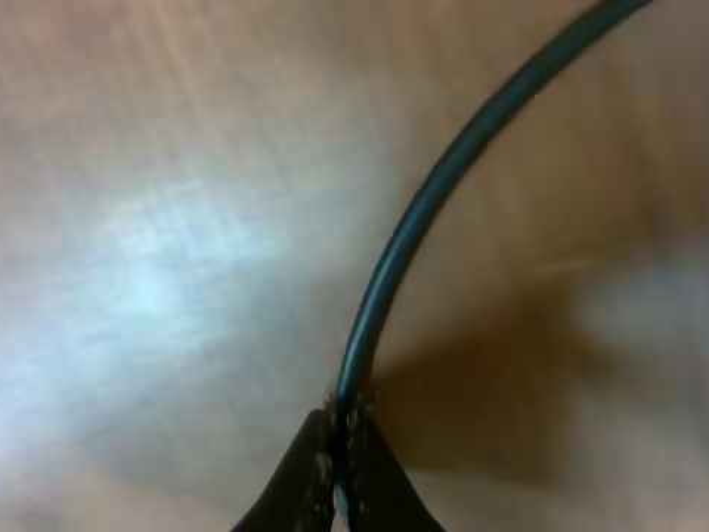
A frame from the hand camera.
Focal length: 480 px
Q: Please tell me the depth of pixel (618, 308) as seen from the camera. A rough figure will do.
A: 79 millimeters
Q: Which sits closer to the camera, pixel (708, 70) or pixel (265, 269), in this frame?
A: Pixel (708, 70)
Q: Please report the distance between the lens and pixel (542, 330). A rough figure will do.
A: 82 millimeters
